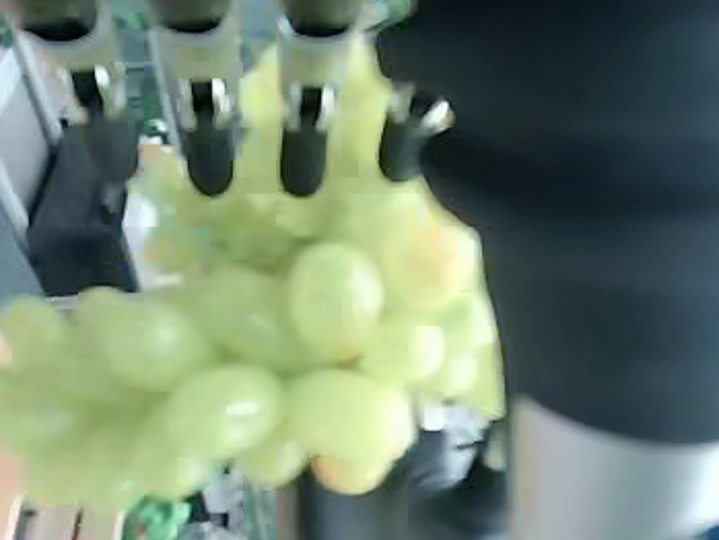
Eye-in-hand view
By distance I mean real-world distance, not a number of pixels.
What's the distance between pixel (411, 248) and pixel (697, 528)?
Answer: It comes to 9.7 cm.
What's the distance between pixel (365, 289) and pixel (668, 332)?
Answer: It comes to 9.0 cm.
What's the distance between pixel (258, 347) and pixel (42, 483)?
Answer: It comes to 6.5 cm.
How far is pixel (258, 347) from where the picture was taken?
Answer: Close to 15.5 cm.
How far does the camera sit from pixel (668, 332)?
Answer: 7.5 cm, roughly.
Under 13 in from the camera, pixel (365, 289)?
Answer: yes
